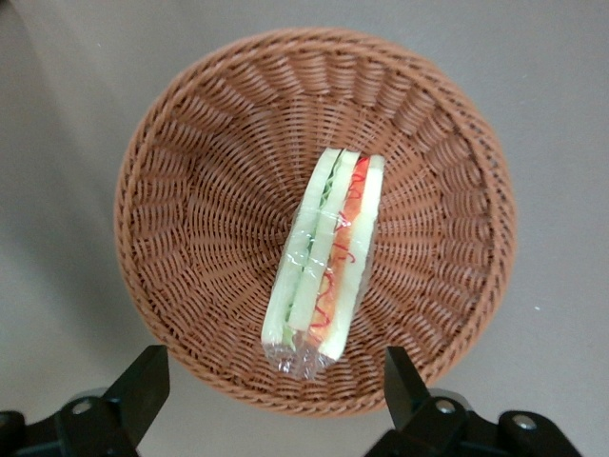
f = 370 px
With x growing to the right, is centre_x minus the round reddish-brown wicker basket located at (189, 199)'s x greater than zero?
Yes
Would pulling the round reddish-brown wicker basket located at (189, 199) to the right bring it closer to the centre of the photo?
Yes
